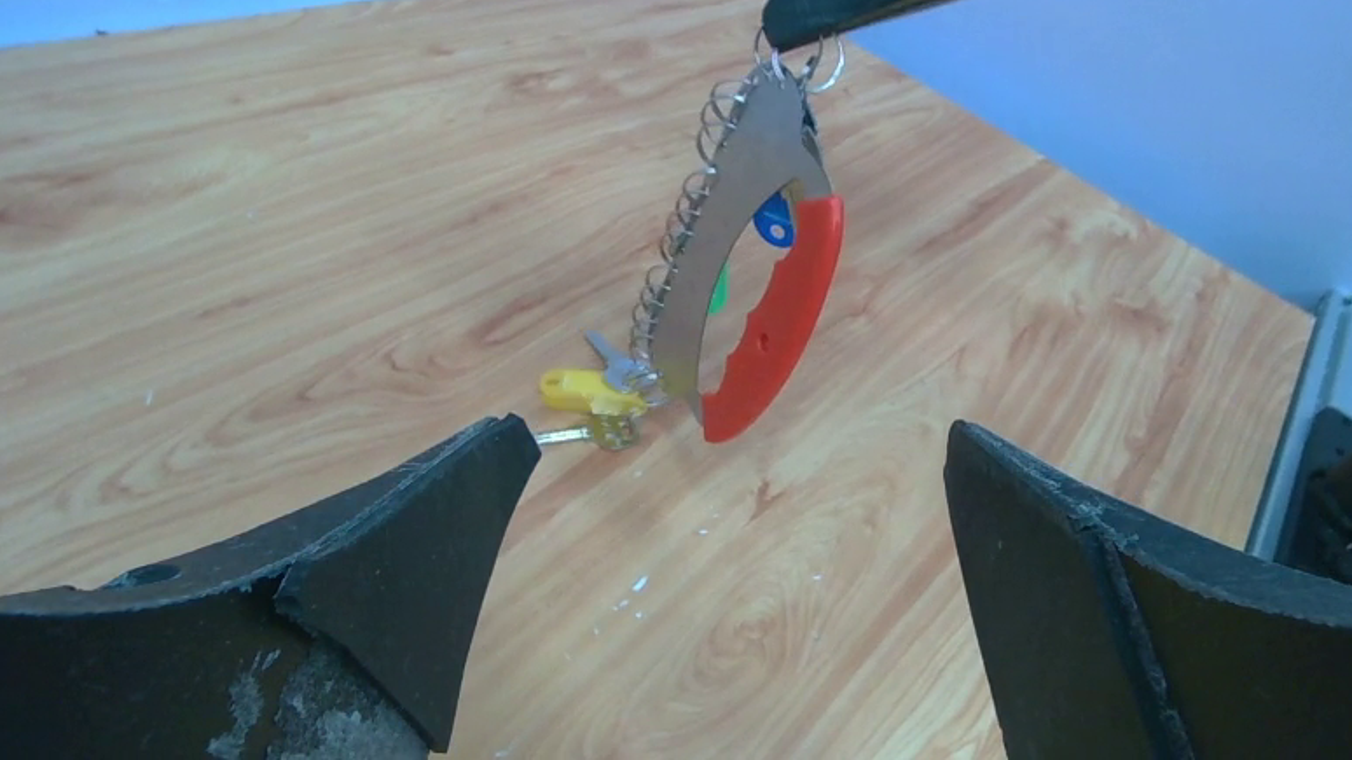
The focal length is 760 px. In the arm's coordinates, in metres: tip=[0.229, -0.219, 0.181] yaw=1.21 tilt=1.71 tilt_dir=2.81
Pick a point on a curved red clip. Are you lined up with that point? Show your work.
Curved red clip: pixel (783, 315)
Where the gripper would land if it went straight down: (617, 748)
Offset right in the image: about 0.032 m
Offset up in the image: about 0.105 m
Image right, in the arm's axes = (cos(yaw), sin(yaw)) = (cos(1.21), sin(1.21)) = (0.353, 0.936)
Image up, in the arm's axes = (-sin(yaw), cos(yaw)) = (-0.936, 0.353)
Move = offset right * image right + offset up * image up = 0.032 * (0.353, 0.936) + 0.105 * (-0.936, 0.353) = (-0.087, 0.067) m
New position = tip + move = (0.229, -0.219) + (-0.087, 0.067) = (0.142, -0.152) m
Length of the move = sqrt((-0.087)^2 + 0.067^2) = 0.110 m
Lined up (within 0.02 m)? 0.110 >= 0.02, so no
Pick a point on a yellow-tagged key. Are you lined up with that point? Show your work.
Yellow-tagged key: pixel (579, 392)
Where the gripper would land if it went straight down: (617, 748)
Offset right in the image: about -0.037 m
Offset up in the image: about 0.149 m
Image right, in the arm's axes = (cos(yaw), sin(yaw)) = (cos(1.21), sin(1.21)) = (0.353, 0.936)
Image up, in the arm's axes = (-sin(yaw), cos(yaw)) = (-0.936, 0.353)
Move = offset right * image right + offset up * image up = -0.037 * (0.353, 0.936) + 0.149 * (-0.936, 0.353) = (-0.153, 0.018) m
New position = tip + move = (0.229, -0.219) + (-0.153, 0.018) = (0.076, -0.201) m
Length of the move = sqrt((-0.153)^2 + 0.018^2) = 0.154 m
Lined up (within 0.02 m)? 0.154 >= 0.02, so no
